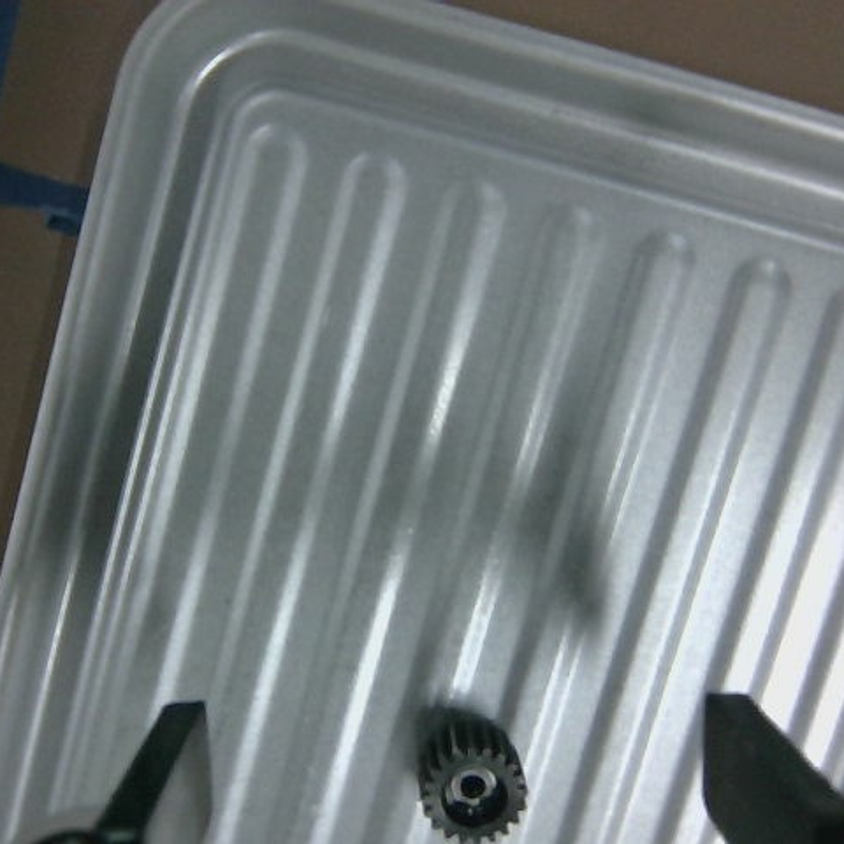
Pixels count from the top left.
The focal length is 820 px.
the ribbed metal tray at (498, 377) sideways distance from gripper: 1.0 centimetres right
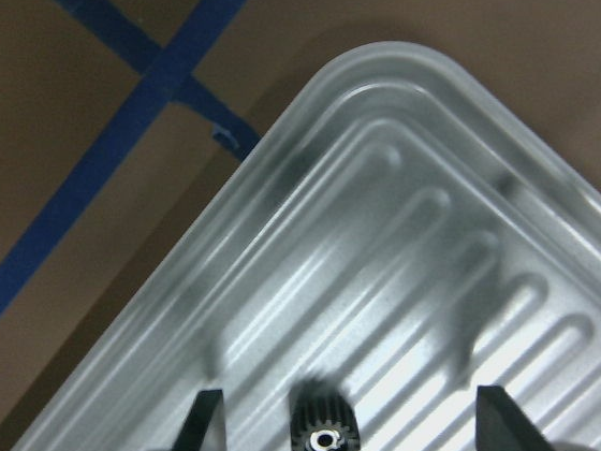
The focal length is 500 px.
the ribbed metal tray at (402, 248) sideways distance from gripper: 1.6 centimetres right
